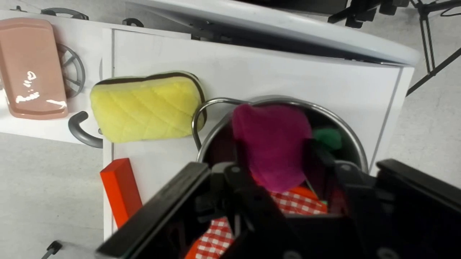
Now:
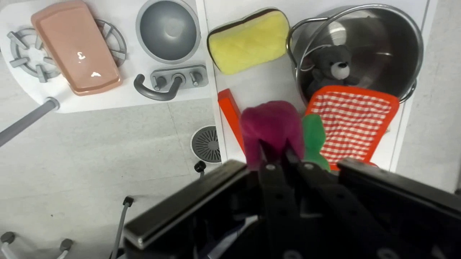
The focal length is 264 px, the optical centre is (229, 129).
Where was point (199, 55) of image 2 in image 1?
hidden
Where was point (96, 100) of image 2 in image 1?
[34, 127]
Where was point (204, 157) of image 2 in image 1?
hidden
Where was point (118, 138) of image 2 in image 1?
[67, 172]
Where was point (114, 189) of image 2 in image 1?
[44, 229]
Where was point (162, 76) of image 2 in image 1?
hidden
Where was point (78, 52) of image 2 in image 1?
[29, 71]
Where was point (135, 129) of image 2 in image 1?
[89, 167]
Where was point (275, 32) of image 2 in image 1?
[178, 103]
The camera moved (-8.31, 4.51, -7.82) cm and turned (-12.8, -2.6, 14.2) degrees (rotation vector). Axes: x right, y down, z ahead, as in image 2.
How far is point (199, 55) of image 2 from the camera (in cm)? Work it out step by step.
Match in image 1: hidden, so can't triangulate
Depth by eye ≈ 70.8 cm
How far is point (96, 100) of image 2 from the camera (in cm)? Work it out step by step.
Match in image 1: (34, 127)
Lens distortion: small
With the camera's turn undone = (34, 127) rotated by (12.8, 2.6, -14.2) degrees = (49, 115)
Disparity in x = 49 - 96 = -47 px
Pixels from centre = 49 - 229 = -180 px
Depth = (focal length * move right - pixels from centre * move ahead) / disparity = (264 * (-8.31) - (-180) * (-7.82)) / (-47) = (-2193.84 - 1407.6) / (-47) = -3601.44 / (-47) = 76.6 cm
